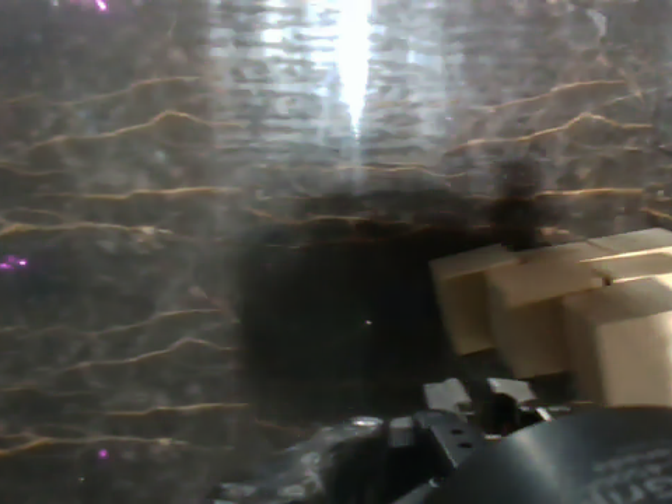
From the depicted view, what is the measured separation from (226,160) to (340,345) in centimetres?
14.3

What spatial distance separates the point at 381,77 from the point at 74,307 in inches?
9.72

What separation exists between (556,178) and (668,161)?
7.2cm

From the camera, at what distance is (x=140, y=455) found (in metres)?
0.44

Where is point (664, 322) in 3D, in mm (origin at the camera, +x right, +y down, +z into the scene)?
(145, 31, 275)

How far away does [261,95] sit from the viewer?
1.291ft

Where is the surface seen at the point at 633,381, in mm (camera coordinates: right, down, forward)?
(133, 58, 279)

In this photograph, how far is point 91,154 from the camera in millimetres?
403

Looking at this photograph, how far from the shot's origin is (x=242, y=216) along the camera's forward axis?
40.9 centimetres

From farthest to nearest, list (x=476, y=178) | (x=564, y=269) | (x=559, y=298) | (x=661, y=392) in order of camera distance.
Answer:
(x=476, y=178), (x=564, y=269), (x=559, y=298), (x=661, y=392)

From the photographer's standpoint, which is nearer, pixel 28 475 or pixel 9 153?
pixel 9 153

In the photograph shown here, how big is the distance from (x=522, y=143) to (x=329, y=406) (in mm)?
217

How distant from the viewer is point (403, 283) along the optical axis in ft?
1.37

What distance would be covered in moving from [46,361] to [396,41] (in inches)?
12.11

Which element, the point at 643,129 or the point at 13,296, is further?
the point at 13,296

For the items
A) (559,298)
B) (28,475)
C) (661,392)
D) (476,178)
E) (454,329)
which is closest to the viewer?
(661,392)

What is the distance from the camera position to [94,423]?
0.44 meters

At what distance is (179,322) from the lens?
0.42 m

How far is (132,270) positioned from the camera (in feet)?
1.37

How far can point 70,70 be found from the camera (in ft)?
1.29

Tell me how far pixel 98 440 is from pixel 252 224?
0.18m

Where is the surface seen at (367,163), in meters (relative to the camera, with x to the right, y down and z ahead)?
(0.020, -0.056, 0.401)

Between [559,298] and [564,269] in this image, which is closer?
[559,298]
